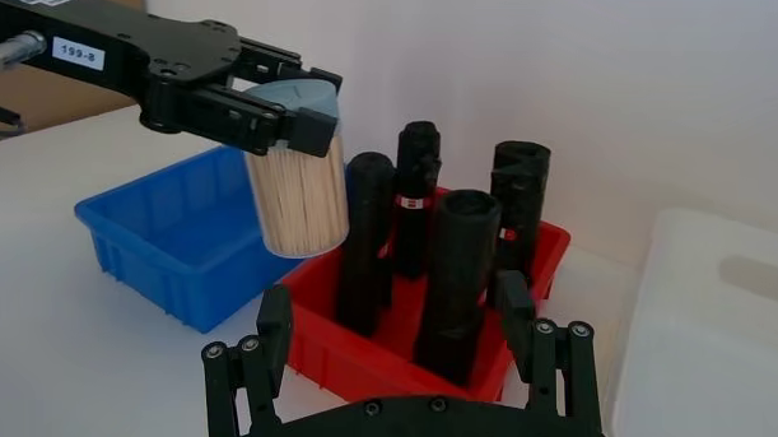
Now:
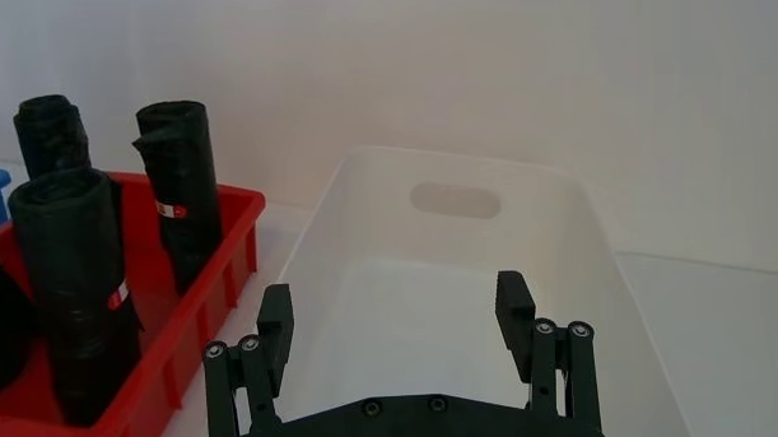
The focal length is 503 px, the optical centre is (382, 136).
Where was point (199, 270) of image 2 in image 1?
hidden
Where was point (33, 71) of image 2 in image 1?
[374, 91]
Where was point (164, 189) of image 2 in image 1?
[505, 214]
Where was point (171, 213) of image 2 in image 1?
[503, 234]
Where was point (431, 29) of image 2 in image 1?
[770, 108]
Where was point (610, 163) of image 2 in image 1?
out of view
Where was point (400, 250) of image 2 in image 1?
[694, 319]
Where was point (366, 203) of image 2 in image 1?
[668, 264]
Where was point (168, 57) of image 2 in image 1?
[488, 96]
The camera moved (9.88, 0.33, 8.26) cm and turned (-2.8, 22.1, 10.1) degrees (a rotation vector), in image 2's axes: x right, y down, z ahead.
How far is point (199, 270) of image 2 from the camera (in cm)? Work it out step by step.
Match in image 1: hidden, so can't triangulate
Estimated depth ≈ 38.9 cm
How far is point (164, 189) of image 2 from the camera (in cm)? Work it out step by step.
Match in image 1: (505, 214)
Lens distortion: small
With the camera's turn undone = (505, 214) rotated by (2.8, -22.1, -10.1) degrees = (318, 182)
Disparity in x = 318 - 164 = 154 px
Pixels from centre = 318 - 382 = -64 px
Depth = (focal length * move right - pixels from centre * move ahead) / disparity = (503 * 9.88 - (-64) * 8.26) / 154 = (4969.64 - (-528.64)) / 154 = 5498.28 / 154 = 35.7 cm
